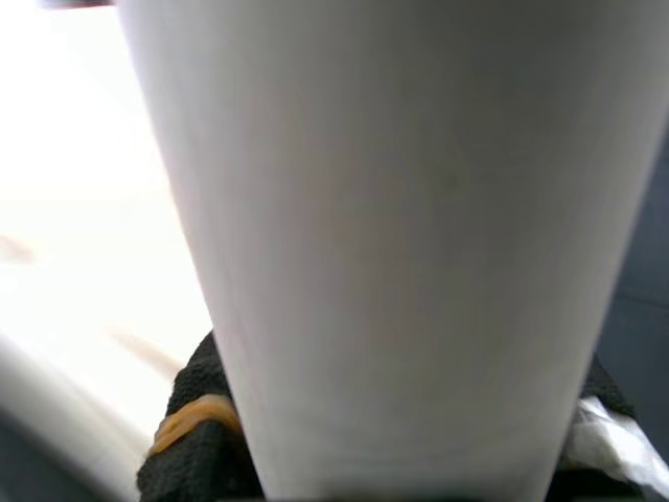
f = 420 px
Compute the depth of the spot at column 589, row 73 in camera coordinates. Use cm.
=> Somewhere near 4.1 cm.
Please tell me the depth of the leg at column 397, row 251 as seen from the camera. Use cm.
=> Somewhere near 4.6 cm.
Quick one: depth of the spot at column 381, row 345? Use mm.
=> It's 51 mm away.
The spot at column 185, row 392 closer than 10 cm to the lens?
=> yes
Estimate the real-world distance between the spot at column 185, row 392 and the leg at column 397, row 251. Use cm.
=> 4.3 cm
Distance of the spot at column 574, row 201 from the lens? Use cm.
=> It's about 4.6 cm away.
